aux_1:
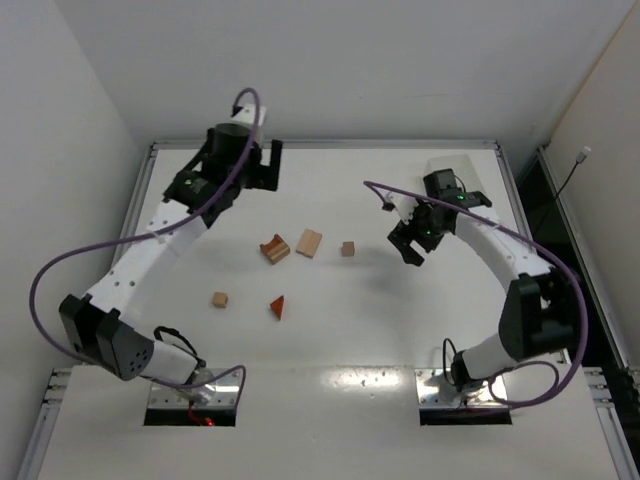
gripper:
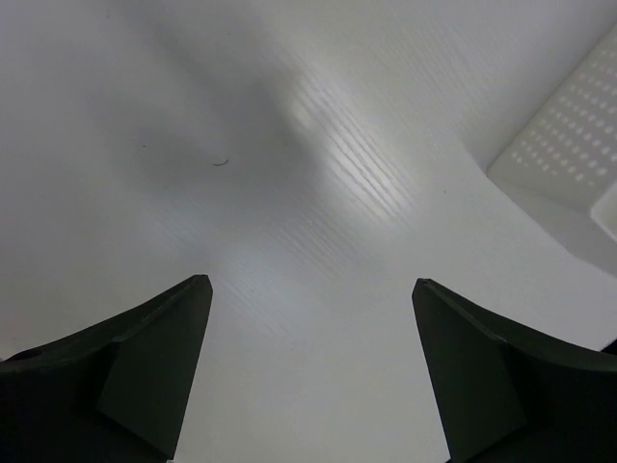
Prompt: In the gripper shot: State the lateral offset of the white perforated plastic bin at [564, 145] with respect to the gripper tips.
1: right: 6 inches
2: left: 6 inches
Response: 1

